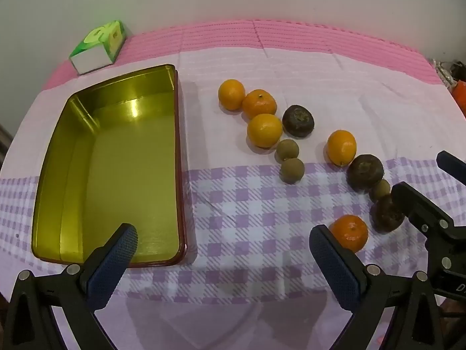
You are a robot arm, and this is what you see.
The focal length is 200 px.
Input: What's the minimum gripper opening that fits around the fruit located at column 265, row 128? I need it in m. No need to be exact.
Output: Just about 0.04 meters.
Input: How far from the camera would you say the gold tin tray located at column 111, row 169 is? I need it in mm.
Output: 217 millimeters, roughly.
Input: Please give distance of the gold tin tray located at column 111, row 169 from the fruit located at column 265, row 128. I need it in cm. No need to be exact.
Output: Around 18 centimeters, point to point.
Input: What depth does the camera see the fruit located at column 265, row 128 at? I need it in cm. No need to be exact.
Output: 20 centimeters from the camera.
